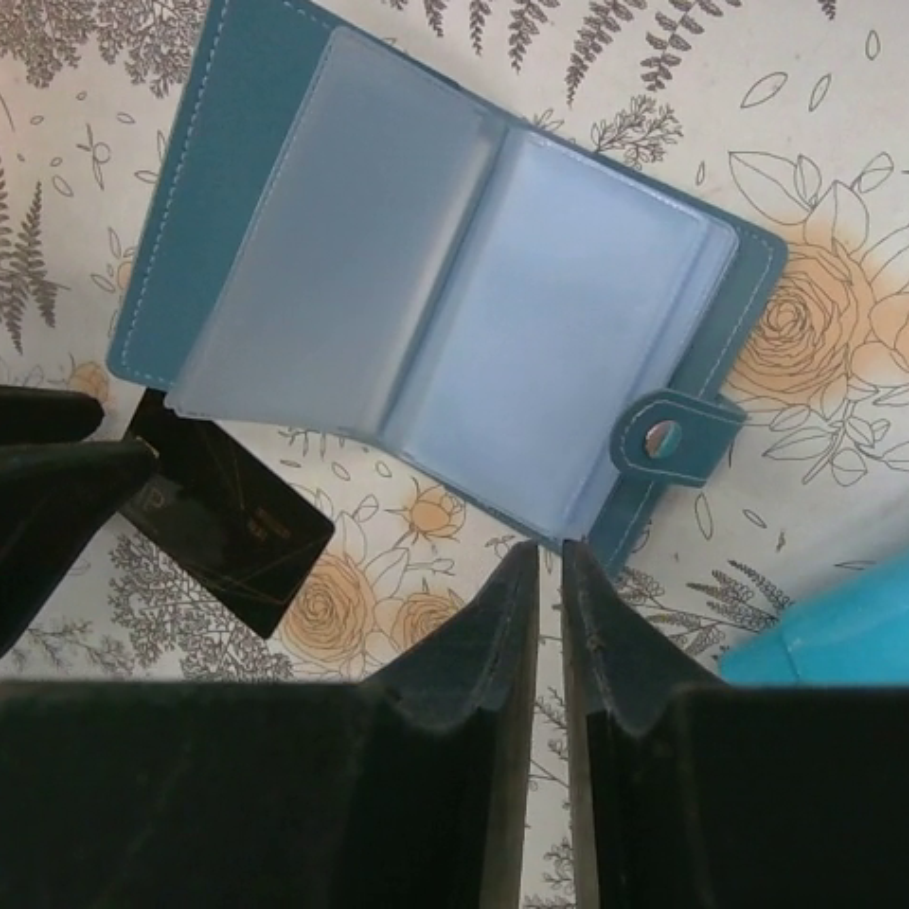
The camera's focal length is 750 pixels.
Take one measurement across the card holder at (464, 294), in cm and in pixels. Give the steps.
Physical size ~ 14.1 cm
Edges: (172, 182), (720, 382)
Apparent size = sqrt((720 - 172)**2 + (382 - 182)**2) = 583 px
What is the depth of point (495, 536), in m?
0.226
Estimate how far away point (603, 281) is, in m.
0.194
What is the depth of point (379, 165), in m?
0.185
